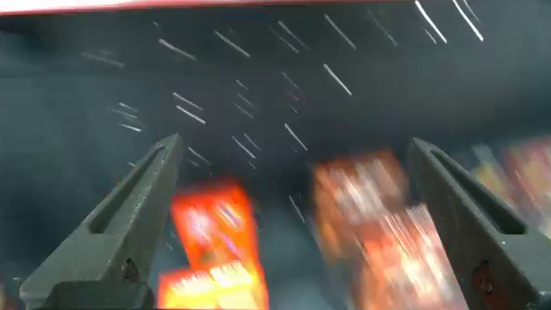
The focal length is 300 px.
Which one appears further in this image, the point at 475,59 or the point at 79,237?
the point at 475,59

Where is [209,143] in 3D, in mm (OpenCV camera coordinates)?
(-112, -20, 497)

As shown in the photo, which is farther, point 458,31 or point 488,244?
point 458,31

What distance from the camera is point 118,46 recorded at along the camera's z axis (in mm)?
400

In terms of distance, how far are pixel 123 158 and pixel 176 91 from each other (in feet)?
0.459

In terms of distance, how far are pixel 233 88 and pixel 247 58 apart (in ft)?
0.166

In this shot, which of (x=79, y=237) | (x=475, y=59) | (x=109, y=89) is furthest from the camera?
(x=475, y=59)

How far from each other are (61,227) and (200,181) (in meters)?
0.239

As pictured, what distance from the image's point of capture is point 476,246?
0.082 meters

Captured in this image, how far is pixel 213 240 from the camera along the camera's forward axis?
0.451 meters

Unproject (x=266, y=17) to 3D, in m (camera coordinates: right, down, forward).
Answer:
(-0.014, -0.202, 0.431)

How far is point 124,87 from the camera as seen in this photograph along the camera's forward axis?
0.424 metres

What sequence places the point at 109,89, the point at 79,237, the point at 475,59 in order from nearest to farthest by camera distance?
the point at 79,237 < the point at 109,89 < the point at 475,59

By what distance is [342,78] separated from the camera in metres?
0.506

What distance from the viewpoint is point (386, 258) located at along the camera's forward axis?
33.5 cm

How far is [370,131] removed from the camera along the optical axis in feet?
1.877

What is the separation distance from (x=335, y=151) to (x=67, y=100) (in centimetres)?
44.6

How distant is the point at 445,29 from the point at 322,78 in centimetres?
23.4

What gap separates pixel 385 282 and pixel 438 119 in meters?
0.408

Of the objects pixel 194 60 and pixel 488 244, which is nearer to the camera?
pixel 488 244

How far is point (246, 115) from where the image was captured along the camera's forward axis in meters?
0.492

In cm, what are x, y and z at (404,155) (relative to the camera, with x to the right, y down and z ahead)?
(27.3, 0.0, 62.3)

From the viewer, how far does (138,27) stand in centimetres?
39.6
